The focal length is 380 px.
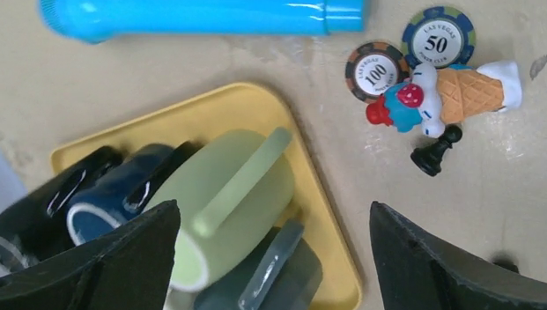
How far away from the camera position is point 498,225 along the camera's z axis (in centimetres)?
24.3

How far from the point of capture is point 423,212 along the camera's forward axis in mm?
263

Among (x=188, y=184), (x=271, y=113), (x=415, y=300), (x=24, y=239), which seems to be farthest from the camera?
(x=24, y=239)

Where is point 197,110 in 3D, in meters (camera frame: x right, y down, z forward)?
(-0.061, -0.036, 0.309)

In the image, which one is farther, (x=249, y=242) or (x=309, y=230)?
(x=309, y=230)

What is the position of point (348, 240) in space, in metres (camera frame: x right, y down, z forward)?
(0.061, 0.070, 0.306)

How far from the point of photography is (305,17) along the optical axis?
0.209 meters

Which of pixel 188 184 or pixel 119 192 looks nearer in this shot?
pixel 188 184

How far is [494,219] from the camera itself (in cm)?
24.3

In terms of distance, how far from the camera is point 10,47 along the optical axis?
381 millimetres

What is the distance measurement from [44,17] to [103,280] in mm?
256

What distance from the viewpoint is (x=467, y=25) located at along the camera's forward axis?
0.198 meters

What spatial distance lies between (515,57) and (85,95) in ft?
1.156

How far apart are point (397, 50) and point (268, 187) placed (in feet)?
0.408

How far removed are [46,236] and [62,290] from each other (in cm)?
28.9

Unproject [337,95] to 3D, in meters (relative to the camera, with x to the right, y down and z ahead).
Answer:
(0.044, -0.040, 0.252)

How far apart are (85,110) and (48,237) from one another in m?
0.124

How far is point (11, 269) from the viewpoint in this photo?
0.330 metres

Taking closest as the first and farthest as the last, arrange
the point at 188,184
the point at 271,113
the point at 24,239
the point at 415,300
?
the point at 415,300
the point at 188,184
the point at 271,113
the point at 24,239

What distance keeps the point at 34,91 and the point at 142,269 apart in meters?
0.365

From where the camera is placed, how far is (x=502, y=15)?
19.0 cm

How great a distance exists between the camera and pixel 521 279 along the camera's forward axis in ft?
0.242

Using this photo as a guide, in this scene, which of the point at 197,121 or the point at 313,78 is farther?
the point at 197,121
